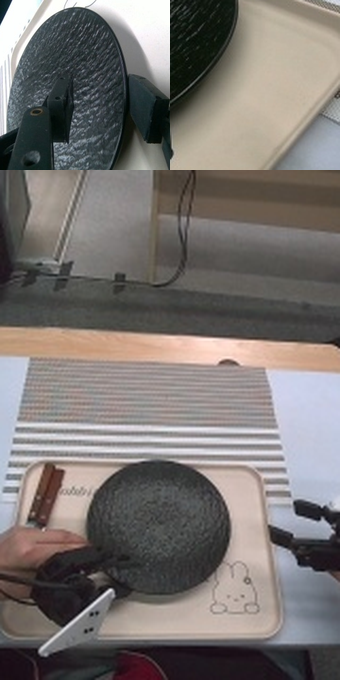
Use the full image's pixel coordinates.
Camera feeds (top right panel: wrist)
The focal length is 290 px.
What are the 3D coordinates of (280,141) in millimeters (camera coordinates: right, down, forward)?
(14, 32, 164)

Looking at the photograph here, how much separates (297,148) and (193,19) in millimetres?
122

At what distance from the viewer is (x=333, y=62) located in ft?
0.644

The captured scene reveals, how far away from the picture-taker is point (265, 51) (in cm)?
21.0

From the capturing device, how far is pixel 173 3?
23.6 centimetres

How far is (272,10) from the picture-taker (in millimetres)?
237

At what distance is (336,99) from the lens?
0.594ft

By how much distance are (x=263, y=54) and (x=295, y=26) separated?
3.5 cm

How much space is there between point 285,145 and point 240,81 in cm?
6.1

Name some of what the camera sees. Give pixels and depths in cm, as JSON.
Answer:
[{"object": "beige tray", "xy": [276, 87], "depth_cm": 18.9}]

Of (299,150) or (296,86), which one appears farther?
(296,86)

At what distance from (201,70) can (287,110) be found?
5.8 centimetres

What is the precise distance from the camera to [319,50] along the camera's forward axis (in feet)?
0.672

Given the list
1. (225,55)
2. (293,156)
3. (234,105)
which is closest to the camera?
(293,156)

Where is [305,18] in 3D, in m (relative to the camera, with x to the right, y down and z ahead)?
(0.037, -0.049, 0.224)

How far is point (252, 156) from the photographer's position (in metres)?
0.160

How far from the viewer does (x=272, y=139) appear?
165mm
